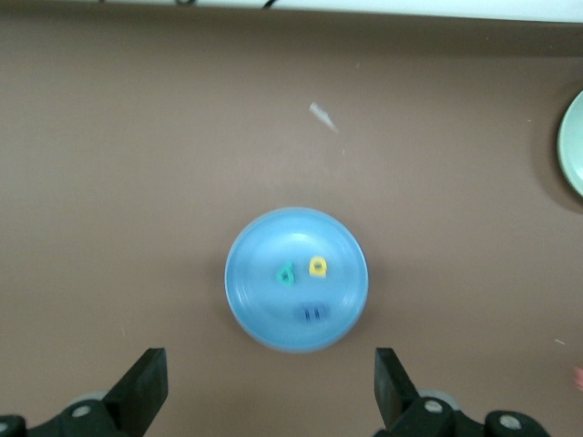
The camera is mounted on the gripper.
> side-to-side offset of the blue plate at (294, 309) from fingertips
I need it in mm.
10 mm to the right.
> how far is the blue plate at (294, 309) in front of gripper along the direction its pointing
I need it in mm.
Around 339 mm.
